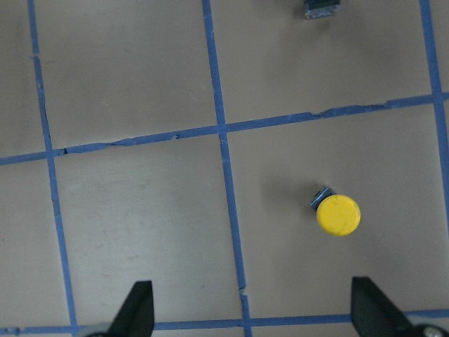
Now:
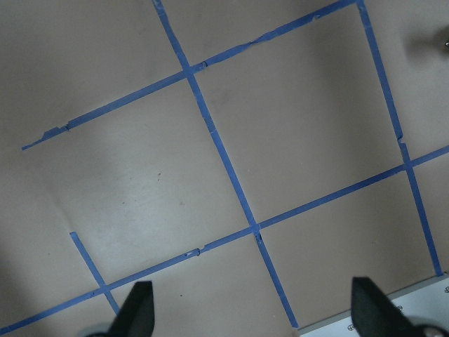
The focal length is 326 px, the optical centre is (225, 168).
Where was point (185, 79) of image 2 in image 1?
[45, 160]
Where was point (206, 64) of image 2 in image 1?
[66, 152]
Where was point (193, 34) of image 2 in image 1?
[61, 122]
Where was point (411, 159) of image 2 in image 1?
[251, 317]
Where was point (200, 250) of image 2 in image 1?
[19, 331]
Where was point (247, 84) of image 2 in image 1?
[98, 182]
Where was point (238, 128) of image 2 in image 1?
[81, 221]
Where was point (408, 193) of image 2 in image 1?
out of view
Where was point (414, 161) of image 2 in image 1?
[255, 320]
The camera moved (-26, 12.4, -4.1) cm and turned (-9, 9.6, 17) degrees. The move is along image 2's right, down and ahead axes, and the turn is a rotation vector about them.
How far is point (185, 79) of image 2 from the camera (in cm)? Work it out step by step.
In image 1: (45, 160)
Lens distortion: small
Without the rotation = (45, 160) rotated by (9, -9.6, -17) degrees = (-36, 174)
Shift in x = -36 - 185 = -221 px
Pixels from centre = -36 - 225 = -261 px
Depth = (focal length · move right - pixels from centre · move ahead) / shift = (326 · (-26) - (-261) · (-4.1)) / (-221) = (-8476 - 1070.1) / (-221) = -9546.1 / (-221) = 43.2 cm
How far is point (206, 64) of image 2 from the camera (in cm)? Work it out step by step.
In image 1: (66, 152)
Lens distortion: small
Without the rotation = (66, 152) rotated by (9, -9.6, -17) degrees = (-15, 158)
Shift in x = -15 - 206 = -221 px
Pixels from centre = -15 - 225 = -240 px
Depth = (focal length · move right - pixels from centre · move ahead) / shift = (326 · (-26) - (-240) · (-4.1)) / (-221) = (-8476 - 984) / (-221) = -9460 / (-221) = 42.8 cm
